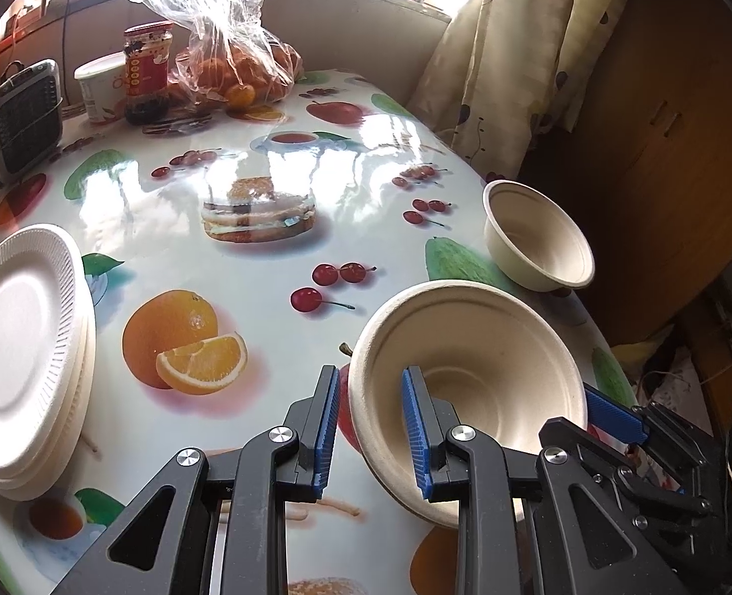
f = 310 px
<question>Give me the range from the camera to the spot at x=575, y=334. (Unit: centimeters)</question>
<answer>Roughly 25.1 cm.</answer>
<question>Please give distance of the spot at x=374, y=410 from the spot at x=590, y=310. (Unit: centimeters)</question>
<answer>Somewhere around 98.2 cm.</answer>
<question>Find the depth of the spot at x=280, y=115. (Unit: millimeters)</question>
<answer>About 344 mm from the camera.</answer>
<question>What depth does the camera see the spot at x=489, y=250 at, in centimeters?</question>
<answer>Close to 26.1 cm.</answer>
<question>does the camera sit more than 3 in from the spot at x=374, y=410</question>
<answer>yep</answer>
